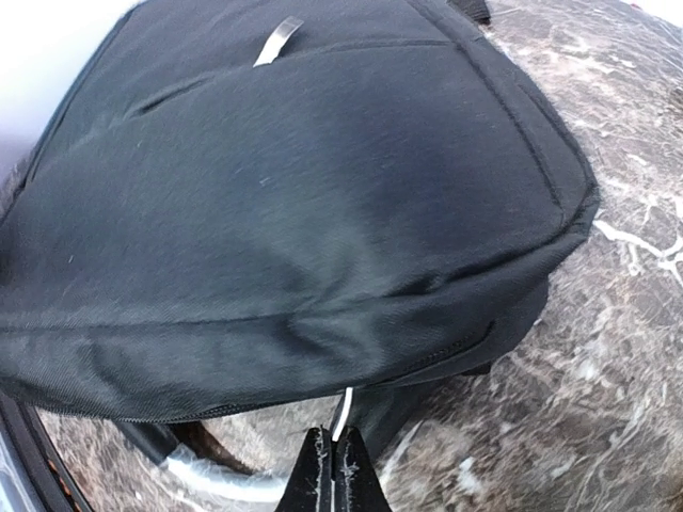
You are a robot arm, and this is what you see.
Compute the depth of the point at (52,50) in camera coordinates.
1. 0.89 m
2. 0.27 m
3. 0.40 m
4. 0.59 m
3. 0.40 m
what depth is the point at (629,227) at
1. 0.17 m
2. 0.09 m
1. 0.17 m
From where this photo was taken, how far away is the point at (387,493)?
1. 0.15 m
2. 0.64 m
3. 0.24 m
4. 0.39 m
1. 0.15 m
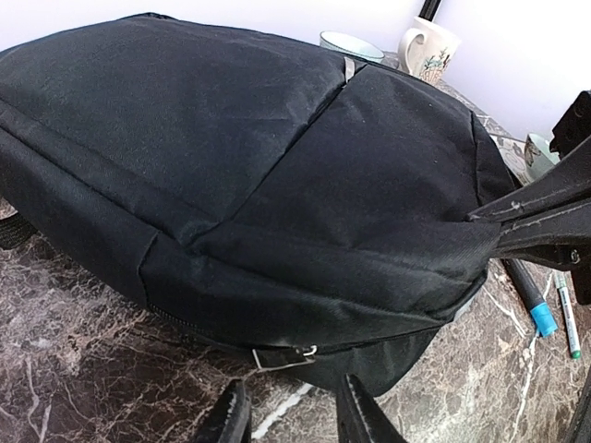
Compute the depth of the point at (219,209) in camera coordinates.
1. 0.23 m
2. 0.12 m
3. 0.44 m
2. 0.12 m
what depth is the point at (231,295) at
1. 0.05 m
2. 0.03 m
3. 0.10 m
3. 0.10 m
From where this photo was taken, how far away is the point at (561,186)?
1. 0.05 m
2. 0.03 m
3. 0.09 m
3. 0.09 m
